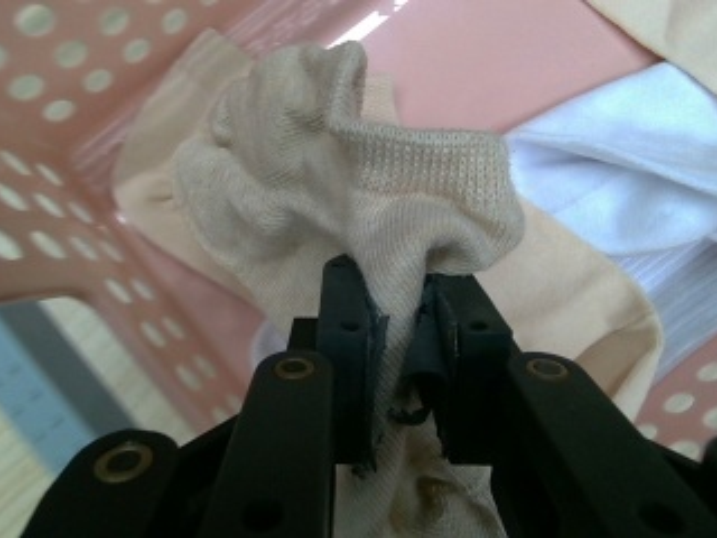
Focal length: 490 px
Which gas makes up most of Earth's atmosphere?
Nitrogen makes up most of Earth's atmosphere.
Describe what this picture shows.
A black gripper pinches a beige knitted sock above a pink plastic basket with round holes, which also holds other pale beige and white fabric items.
Could you tell me how far apart the white cloth at column 682, row 178 and the point at column 467, row 447 really are?
4.6 inches
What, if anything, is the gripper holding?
A beige knitted sock
In this picture, how far from the camera is the white cloth at column 682, row 178?
5.7 inches
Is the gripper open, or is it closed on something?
The gripper is closed on something, with its jaws pinching fabric between them.
